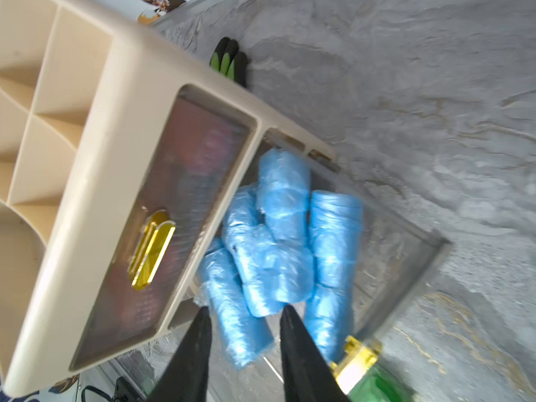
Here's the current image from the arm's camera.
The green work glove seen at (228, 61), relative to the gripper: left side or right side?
Left
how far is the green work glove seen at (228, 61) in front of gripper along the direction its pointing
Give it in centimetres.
36.7 centimetres
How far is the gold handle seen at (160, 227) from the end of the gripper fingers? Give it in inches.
2.9 inches
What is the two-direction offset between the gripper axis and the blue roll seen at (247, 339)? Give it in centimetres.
Left 0.1 centimetres, down 11.2 centimetres
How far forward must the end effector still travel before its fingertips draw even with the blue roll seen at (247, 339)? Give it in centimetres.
6.4 centimetres
